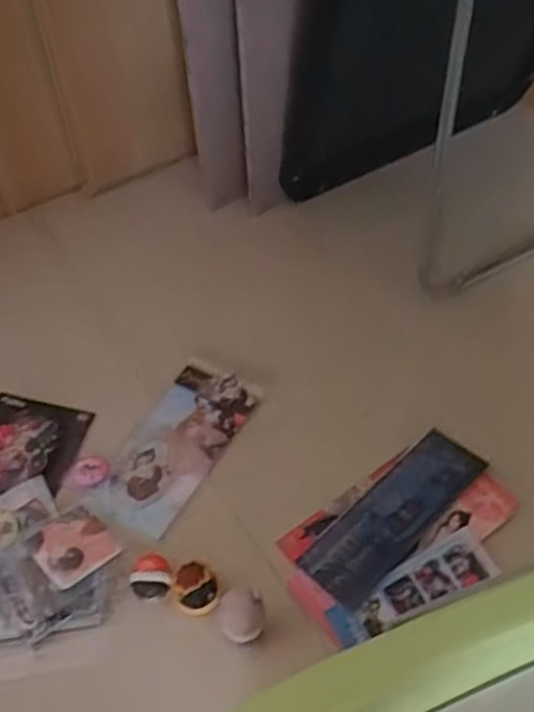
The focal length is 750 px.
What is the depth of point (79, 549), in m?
0.587
